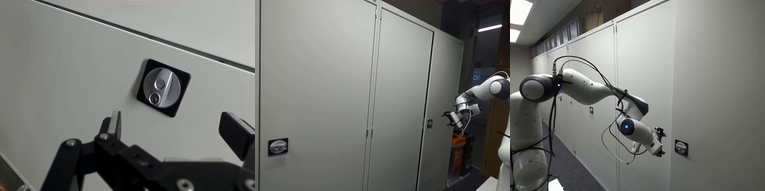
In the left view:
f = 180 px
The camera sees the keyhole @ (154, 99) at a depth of 13.0 in.
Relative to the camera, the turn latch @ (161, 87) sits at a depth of 12.7 in.
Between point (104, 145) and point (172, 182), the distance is 1.9 in.
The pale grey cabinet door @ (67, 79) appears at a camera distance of 19.0 in.
